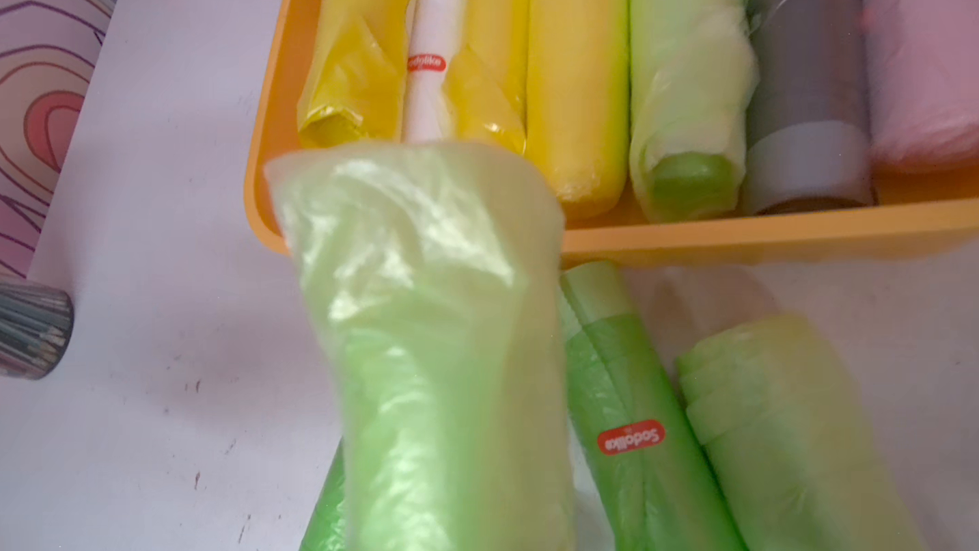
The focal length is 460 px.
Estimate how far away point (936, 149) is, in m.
0.172
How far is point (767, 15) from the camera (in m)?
0.192
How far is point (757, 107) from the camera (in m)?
0.189
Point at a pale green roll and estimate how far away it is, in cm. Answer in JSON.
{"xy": [691, 50], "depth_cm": 18.8}
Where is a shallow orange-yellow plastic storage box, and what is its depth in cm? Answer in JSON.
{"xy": [960, 207], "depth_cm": 13.1}
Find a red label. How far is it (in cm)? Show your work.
Pixel: (641, 435)
Opposite edges: (598, 445), (664, 430)
Span in the image = sqrt((664 - 598)**2 + (445 - 430)**2) = 68 px
True span ~ 2.6 cm
Depth = focal length * true span / span in the image = 460 * 2.6 / 68 = 17.6 cm
